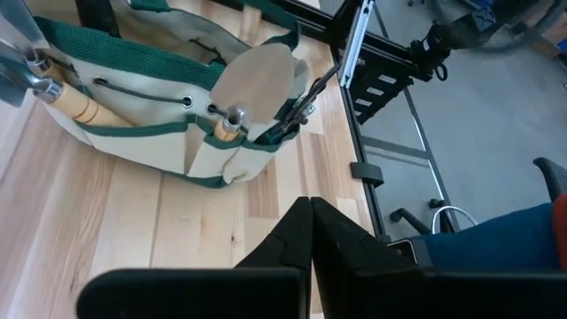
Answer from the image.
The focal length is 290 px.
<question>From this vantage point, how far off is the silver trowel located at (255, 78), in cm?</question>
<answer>19.3</answer>
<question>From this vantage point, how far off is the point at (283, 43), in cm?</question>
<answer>18.0</answer>
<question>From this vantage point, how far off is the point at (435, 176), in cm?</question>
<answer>195.4</answer>
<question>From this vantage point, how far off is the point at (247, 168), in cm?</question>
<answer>28.6</answer>
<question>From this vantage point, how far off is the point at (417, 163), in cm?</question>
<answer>194.9</answer>
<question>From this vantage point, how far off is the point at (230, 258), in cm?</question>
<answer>30.4</answer>
